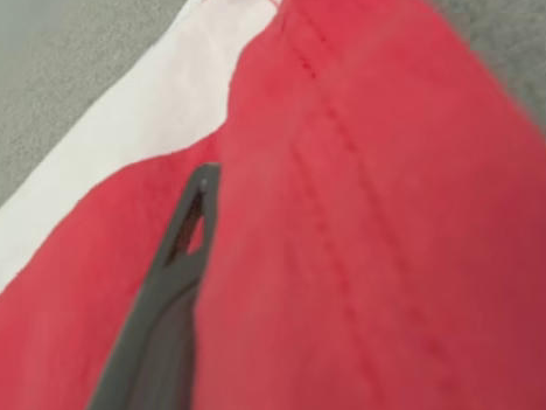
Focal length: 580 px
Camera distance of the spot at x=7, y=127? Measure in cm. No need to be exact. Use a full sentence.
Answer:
Seen from the camera, the spot at x=7, y=127 lies at a depth of 25 centimetres.
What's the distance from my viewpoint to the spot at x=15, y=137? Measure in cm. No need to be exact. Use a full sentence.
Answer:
From where the picture was taken, the spot at x=15, y=137 is about 24 centimetres away.
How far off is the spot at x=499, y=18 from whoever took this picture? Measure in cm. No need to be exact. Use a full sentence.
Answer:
The distance between the lens and the spot at x=499, y=18 is 11 centimetres.
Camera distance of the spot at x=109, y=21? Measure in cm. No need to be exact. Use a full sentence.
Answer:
The spot at x=109, y=21 appears at a camera distance of 21 centimetres.
